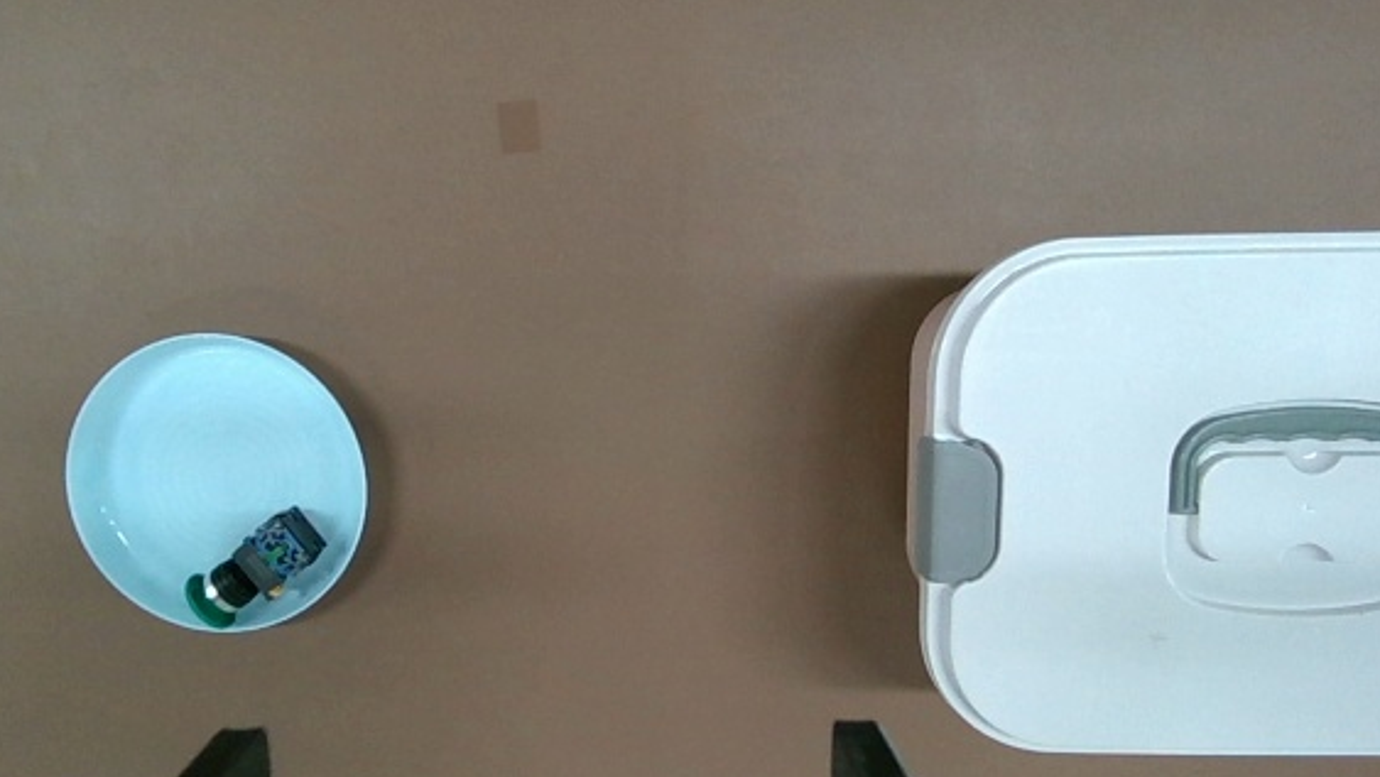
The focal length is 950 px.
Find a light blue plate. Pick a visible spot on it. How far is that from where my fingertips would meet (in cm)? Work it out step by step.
Where the fingertips would meet: pixel (558, 744), depth ≈ 16.4 cm
Light blue plate: pixel (204, 435), depth ≈ 58.4 cm
Forward = object depth - fingertip depth = 58.4 - 16.4 = 42.0 cm
Right of the fingertips ≈ -24.5 cm
Down from the fingertips ≈ -3.2 cm
Straight-line distance = √(forward² + right² + down²) = √(42.0² + (-24.5)² + (-3.2)²) = 48.7 cm
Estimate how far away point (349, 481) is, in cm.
58.0
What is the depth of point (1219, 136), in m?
0.541
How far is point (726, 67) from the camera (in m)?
0.546
